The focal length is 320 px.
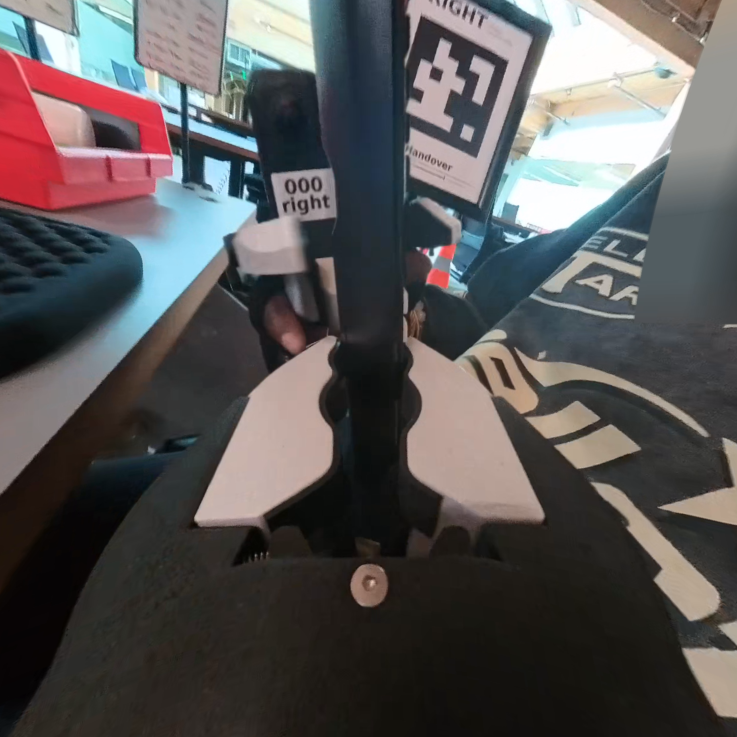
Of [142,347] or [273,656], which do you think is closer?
[273,656]

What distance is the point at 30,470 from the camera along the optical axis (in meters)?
0.10

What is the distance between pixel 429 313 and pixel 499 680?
0.989ft

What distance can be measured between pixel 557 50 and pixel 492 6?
5.78m

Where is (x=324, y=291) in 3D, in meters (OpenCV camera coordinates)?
(-0.021, -0.038, 0.158)

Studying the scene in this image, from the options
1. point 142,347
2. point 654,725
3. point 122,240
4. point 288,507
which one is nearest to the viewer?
point 654,725

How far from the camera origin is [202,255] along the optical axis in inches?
11.84

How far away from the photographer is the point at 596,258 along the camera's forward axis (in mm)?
223

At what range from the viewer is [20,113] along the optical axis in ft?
0.76

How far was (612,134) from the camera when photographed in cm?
450.2

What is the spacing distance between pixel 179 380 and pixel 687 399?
35.69 inches

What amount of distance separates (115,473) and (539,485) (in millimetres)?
257

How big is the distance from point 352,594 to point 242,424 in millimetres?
51

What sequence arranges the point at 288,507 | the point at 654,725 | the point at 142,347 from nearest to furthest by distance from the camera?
the point at 654,725
the point at 288,507
the point at 142,347

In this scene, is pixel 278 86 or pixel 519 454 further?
pixel 278 86

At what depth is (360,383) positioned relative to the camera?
0.12 metres

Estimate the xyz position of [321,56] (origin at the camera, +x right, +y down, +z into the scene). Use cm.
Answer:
(-1.2, -8.0, 8.2)

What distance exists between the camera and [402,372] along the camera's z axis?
119mm

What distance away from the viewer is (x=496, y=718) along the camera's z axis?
3.8cm

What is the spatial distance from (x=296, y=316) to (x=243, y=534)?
0.387 ft

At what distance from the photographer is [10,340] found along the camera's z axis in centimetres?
12.8

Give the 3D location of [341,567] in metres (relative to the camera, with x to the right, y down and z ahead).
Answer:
(-0.004, 0.032, 0.052)

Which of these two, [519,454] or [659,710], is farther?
[519,454]
